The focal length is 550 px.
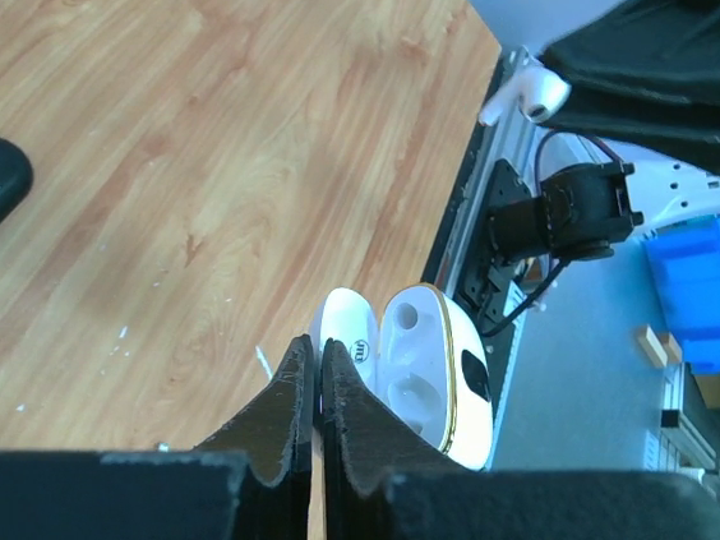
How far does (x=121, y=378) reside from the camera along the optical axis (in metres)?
0.326

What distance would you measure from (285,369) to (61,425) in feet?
0.807

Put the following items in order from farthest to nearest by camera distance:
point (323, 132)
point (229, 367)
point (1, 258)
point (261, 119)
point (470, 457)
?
point (323, 132)
point (261, 119)
point (229, 367)
point (1, 258)
point (470, 457)

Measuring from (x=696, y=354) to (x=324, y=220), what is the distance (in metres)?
0.745

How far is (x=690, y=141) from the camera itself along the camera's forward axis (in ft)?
0.641

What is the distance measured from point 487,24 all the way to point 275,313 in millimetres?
558

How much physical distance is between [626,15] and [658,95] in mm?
32

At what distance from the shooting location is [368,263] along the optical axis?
49.3 cm

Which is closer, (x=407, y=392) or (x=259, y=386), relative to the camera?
(x=407, y=392)

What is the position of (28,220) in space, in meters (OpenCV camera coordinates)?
(-0.191, -0.029, 0.306)

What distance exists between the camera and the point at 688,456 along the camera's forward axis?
2.953 feet

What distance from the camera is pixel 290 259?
434mm

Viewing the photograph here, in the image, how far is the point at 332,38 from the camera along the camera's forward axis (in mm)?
517

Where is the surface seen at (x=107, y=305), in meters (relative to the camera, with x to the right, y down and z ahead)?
(-0.155, 0.022, 0.329)

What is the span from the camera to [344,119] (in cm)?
50.7

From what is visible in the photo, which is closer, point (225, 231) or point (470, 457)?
point (470, 457)

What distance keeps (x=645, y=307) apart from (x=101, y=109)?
84.7 cm

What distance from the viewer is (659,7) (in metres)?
0.199

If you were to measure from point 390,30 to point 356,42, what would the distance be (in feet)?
0.200

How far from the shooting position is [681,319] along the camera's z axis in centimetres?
92.0

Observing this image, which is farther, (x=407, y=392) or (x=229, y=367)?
(x=229, y=367)

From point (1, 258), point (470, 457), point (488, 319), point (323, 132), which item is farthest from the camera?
point (488, 319)

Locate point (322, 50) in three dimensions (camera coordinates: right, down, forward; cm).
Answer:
(-3.5, -19.9, 50.5)
